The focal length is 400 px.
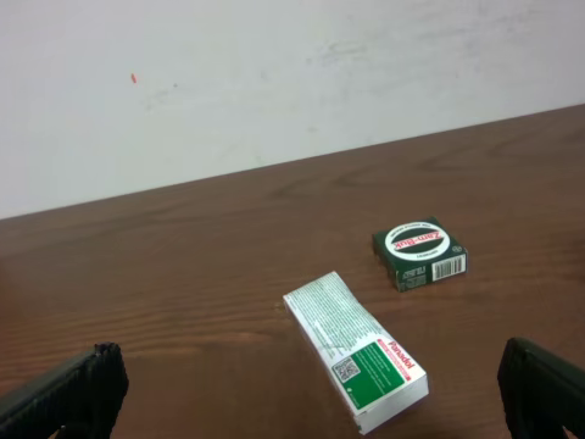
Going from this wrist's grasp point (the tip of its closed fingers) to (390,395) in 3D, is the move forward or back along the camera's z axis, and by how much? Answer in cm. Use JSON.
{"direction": "forward", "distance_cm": 13.7}

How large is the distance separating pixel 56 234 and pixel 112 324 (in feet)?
0.869

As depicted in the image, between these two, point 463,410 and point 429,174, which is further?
point 429,174

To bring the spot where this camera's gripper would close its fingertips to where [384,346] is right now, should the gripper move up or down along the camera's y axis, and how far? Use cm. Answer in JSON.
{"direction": "down", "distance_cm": 4.9}

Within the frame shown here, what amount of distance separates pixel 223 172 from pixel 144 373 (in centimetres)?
36.5

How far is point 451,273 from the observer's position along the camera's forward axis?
0.334m

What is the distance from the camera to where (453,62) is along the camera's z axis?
0.541 m

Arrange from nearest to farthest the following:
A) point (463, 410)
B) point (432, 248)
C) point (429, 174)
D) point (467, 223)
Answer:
point (463, 410) < point (432, 248) < point (467, 223) < point (429, 174)

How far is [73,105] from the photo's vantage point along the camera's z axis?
56.7 cm

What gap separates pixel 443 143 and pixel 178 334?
0.434 metres

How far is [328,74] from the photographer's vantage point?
21.65 inches

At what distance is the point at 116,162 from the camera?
61.4 cm

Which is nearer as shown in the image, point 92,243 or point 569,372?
point 569,372

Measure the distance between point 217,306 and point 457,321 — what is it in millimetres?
208

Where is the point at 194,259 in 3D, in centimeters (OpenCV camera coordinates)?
(-10.9, 4.4, 44.5)

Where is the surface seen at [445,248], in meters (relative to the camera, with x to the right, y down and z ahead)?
(0.130, 0.024, 0.333)

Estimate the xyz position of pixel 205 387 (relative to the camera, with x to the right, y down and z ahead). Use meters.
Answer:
(-0.065, 0.125, 0.296)

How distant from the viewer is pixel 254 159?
0.614m

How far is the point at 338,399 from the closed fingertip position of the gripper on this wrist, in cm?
19.2

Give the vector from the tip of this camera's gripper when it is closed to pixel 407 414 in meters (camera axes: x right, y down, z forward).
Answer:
(0.071, 0.089, 0.151)

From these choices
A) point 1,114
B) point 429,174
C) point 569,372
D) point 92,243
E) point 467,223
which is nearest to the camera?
point 569,372

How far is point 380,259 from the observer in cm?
36.4

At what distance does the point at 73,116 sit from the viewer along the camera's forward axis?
22.63 inches

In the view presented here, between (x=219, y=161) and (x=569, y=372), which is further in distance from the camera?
(x=219, y=161)

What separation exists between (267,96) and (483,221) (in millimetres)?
335

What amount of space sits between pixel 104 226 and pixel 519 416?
0.573 m

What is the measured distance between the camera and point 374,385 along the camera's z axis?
0.780ft
